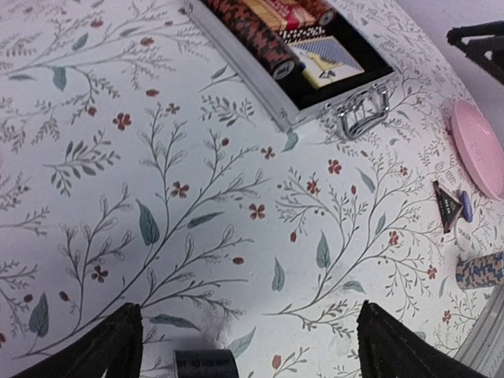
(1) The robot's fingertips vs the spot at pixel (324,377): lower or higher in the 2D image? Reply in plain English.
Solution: In the 2D image, the robot's fingertips appear higher than the spot at pixel (324,377).
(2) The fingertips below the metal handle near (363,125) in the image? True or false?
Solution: True.
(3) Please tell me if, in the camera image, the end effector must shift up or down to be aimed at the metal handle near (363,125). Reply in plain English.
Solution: In this camera frame, the fingers aim at the metal handle near (363,125) once they move up.
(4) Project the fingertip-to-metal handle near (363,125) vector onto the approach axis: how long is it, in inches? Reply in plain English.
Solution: In the pointing direction, the distance still to close between the jaws and the metal handle near (363,125) is 8.4 inches.
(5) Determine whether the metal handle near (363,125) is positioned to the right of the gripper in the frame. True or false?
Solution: True.
